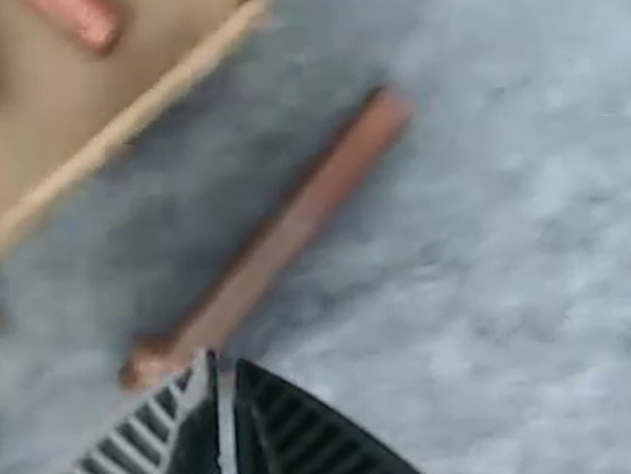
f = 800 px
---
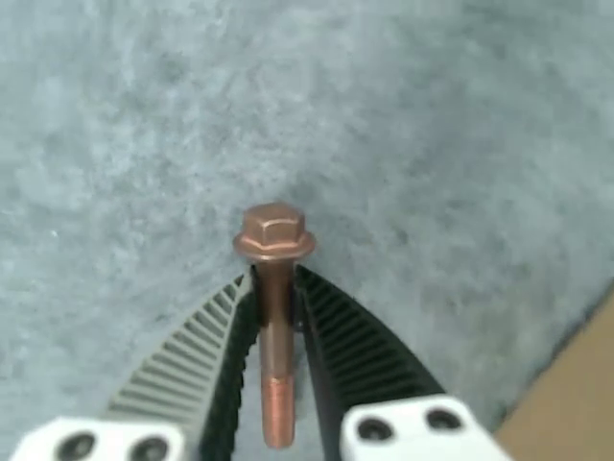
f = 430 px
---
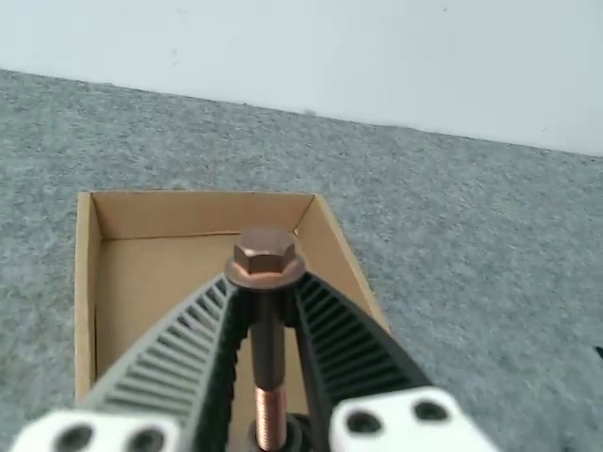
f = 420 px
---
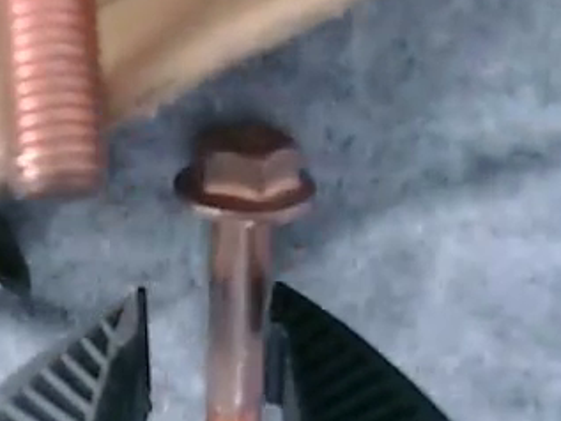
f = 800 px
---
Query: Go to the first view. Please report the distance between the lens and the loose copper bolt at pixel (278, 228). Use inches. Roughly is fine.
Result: 6
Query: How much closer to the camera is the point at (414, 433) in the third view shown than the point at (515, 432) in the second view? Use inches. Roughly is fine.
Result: 3
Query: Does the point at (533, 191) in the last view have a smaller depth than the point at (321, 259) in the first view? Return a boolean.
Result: true
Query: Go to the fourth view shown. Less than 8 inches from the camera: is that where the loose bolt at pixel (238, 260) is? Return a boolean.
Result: true
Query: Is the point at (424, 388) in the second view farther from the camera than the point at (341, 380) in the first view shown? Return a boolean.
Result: false
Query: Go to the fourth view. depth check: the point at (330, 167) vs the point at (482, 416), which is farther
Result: point at (482, 416)
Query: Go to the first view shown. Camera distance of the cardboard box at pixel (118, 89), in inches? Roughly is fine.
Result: 6
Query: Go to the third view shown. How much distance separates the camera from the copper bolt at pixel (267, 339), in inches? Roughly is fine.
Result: 5
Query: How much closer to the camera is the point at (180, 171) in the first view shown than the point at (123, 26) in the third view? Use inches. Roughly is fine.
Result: 8
